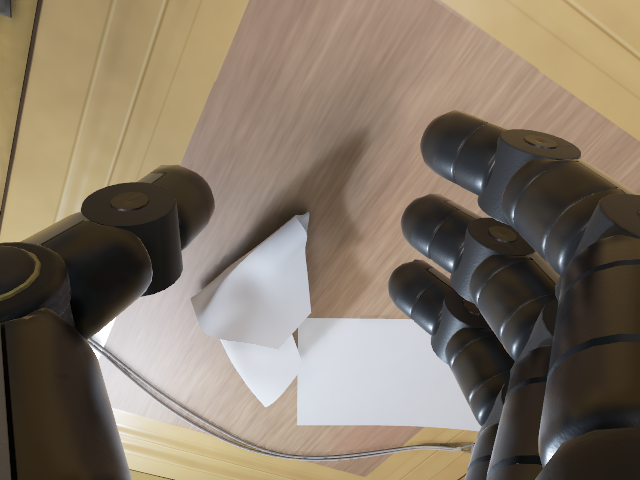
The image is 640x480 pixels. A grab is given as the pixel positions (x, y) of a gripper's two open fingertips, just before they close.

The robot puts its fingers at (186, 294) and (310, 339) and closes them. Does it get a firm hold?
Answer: Yes

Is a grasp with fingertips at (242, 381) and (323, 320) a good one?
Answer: Yes

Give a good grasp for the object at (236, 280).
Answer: [[213, 263], [320, 332]]

